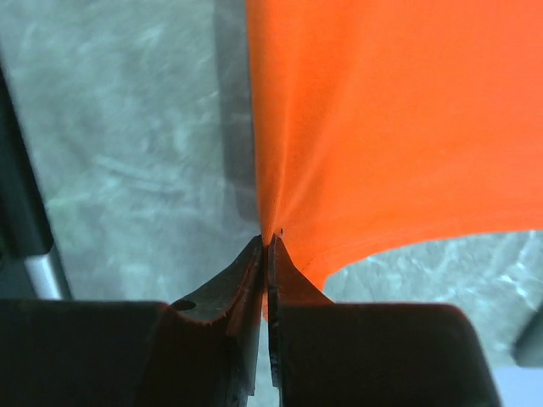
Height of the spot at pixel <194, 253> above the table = 0.0 in
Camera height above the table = 5.4 in
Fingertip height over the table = 1.2 in
